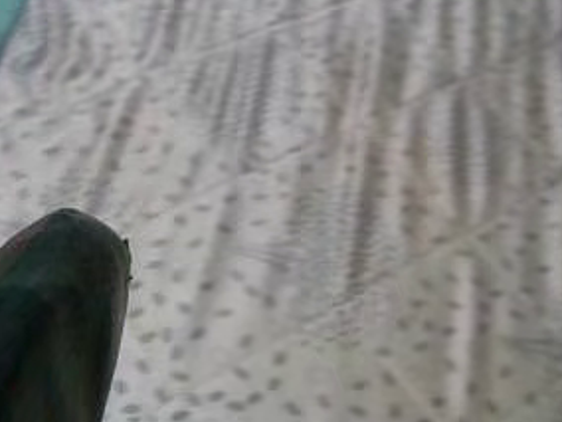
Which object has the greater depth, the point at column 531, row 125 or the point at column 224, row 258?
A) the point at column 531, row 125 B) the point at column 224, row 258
A

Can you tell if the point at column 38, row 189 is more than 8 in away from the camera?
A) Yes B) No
A

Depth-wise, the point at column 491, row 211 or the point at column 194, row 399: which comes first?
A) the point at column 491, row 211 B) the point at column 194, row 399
B

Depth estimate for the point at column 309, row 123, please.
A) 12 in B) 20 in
B

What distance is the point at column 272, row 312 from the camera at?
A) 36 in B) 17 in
B

